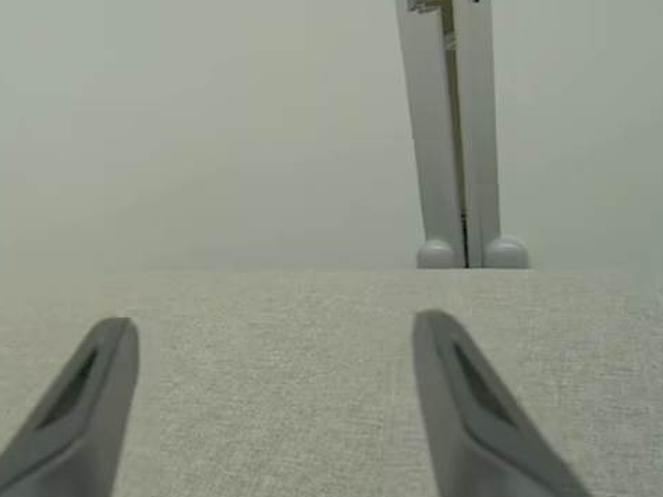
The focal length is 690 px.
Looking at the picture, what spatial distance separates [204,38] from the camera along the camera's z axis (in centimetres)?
70.8

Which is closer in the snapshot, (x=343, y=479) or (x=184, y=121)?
(x=343, y=479)

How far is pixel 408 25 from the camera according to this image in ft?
2.128

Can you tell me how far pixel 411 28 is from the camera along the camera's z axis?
650 millimetres

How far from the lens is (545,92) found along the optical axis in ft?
2.104

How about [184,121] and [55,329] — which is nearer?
[55,329]

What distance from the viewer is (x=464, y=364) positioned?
3.95 inches

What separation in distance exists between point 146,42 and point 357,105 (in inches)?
9.38

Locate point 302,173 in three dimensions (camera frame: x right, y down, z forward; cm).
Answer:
(-3.3, -8.0, 75.1)

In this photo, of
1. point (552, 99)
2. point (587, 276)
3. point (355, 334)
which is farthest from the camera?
point (552, 99)

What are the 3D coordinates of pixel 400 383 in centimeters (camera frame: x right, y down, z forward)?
(3.1, 6.3, 32.2)

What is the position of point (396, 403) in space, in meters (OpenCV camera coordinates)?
(0.028, 0.070, 0.310)

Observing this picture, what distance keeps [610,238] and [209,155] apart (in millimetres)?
422

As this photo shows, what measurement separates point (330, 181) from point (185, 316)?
358 millimetres

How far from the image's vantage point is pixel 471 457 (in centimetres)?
8.6

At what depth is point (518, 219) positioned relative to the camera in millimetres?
708

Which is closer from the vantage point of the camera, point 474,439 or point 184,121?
point 474,439

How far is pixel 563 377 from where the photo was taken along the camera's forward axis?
311mm

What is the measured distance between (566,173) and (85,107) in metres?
0.529

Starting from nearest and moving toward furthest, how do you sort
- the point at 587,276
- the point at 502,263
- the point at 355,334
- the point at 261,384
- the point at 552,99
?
the point at 261,384 < the point at 355,334 < the point at 587,276 < the point at 552,99 < the point at 502,263

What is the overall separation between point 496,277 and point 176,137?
470mm

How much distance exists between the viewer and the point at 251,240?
0.813 metres

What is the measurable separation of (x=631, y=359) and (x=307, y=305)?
17.5cm
